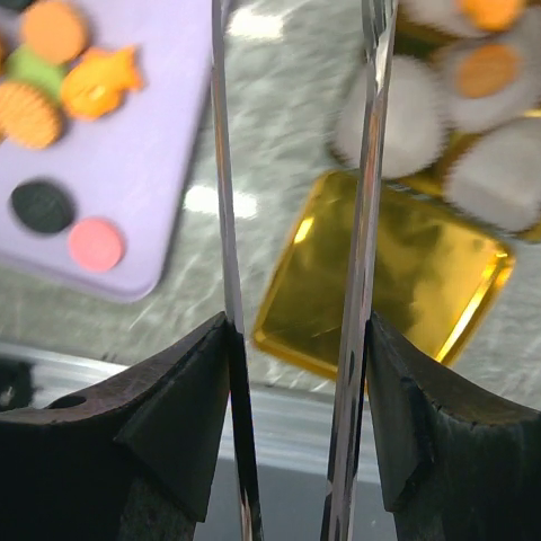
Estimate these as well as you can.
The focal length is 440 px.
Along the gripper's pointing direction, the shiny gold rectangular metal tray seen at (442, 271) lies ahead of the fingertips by 16 centimetres.
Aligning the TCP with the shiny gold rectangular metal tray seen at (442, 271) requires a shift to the right.
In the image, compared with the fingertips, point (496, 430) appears lower.
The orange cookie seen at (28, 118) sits 29 centimetres from the gripper's fingertips.
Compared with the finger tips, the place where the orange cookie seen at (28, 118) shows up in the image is higher.
